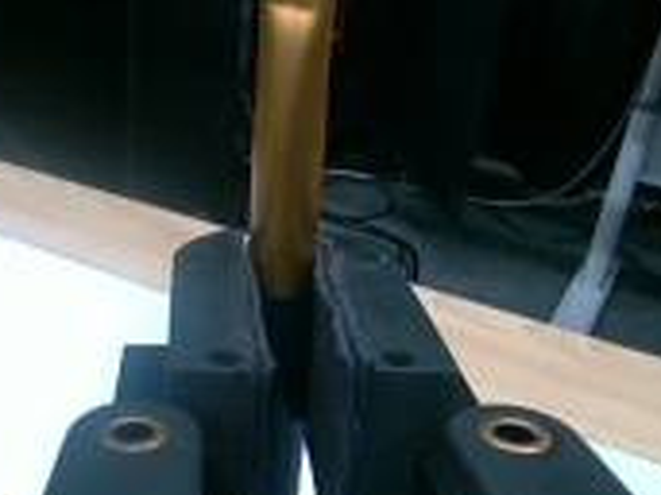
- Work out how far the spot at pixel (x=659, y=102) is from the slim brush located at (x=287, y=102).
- Straight line: 152 cm.
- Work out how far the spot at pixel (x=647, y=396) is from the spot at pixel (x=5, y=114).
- Straight line: 142 cm.
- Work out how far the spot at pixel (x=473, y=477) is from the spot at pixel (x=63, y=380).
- Straight line: 29 cm.
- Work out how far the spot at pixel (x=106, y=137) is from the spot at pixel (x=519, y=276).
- Straight line: 85 cm.
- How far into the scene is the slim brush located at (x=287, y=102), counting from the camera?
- Roughly 10 cm from the viewpoint.
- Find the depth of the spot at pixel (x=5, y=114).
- I'd say 154 cm.
